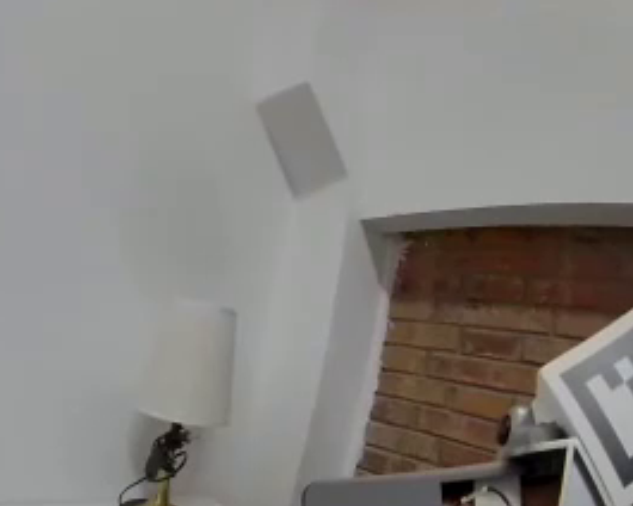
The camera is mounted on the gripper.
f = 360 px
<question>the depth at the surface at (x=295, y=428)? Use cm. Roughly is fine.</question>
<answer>The camera is 71cm from the surface at (x=295, y=428).</answer>
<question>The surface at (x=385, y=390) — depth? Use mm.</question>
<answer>Roughly 853mm from the viewpoint.</answer>
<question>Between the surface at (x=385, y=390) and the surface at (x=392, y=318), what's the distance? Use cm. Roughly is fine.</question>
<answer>Estimated: 17cm.</answer>
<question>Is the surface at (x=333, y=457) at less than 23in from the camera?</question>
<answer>Nope</answer>
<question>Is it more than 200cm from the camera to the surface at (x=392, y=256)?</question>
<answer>Nope</answer>
